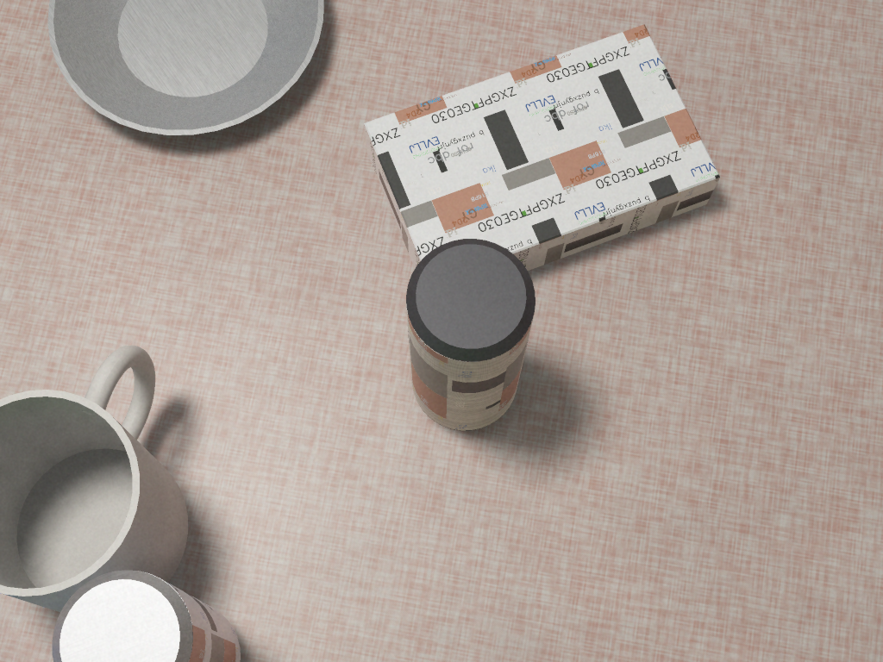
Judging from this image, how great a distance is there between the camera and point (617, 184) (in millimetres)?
648

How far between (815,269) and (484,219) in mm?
177

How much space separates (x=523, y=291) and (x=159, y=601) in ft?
0.614

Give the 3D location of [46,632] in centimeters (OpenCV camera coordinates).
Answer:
(-18.8, 14.3, 61.8)

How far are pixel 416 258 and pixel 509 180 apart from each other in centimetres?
6.1

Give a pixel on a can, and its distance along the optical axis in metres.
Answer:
(468, 331), 0.523 metres

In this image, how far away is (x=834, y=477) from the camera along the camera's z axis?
64.2cm

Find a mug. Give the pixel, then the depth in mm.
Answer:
(84, 489), 635 mm

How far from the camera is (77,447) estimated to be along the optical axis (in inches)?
24.84

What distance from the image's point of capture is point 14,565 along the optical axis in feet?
1.999

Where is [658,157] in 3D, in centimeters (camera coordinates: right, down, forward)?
(10.9, -8.7, 65.2)

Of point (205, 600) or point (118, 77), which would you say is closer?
point (205, 600)

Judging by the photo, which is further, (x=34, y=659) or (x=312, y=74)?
(x=312, y=74)

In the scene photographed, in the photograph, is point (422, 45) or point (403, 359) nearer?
point (403, 359)

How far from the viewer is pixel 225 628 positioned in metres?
0.583

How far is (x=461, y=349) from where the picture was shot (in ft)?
1.711

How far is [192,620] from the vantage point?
49.8 cm

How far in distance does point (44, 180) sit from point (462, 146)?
0.224 meters

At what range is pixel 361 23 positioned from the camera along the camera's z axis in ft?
2.348
